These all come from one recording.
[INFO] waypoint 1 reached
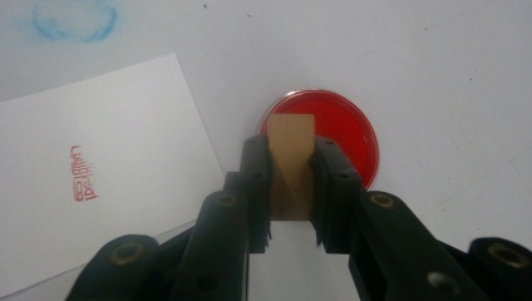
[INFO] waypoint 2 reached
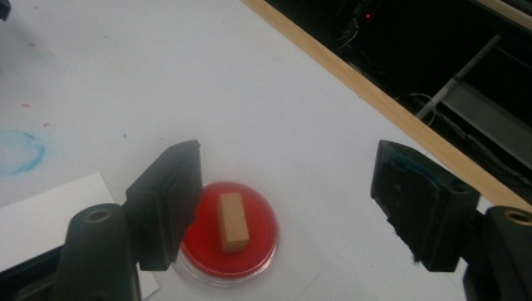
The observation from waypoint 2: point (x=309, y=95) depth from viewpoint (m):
0.365
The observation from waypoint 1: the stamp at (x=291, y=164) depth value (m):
0.099
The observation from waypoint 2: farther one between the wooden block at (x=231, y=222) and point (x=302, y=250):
point (x=302, y=250)
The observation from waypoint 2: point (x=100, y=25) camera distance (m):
0.334
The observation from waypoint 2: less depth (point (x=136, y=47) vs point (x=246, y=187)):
point (x=246, y=187)
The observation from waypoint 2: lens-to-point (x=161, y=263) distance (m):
0.069
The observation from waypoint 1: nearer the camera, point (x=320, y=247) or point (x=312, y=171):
point (x=312, y=171)
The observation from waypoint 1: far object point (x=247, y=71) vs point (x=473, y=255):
point (x=247, y=71)
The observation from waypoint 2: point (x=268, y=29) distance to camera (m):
0.454
